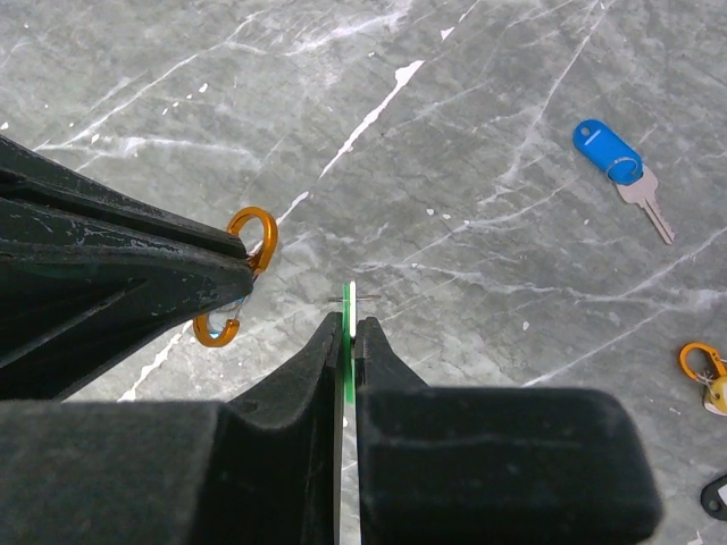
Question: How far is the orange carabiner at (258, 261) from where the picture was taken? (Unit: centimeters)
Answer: around 14.7 centimeters

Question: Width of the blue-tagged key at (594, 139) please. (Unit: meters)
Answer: around 0.021 meters

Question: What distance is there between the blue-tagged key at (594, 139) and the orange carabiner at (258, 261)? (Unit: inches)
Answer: around 9.1 inches

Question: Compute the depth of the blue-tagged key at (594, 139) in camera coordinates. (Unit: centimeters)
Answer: around 27.5 centimeters

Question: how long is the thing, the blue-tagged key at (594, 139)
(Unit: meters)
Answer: around 0.049 meters

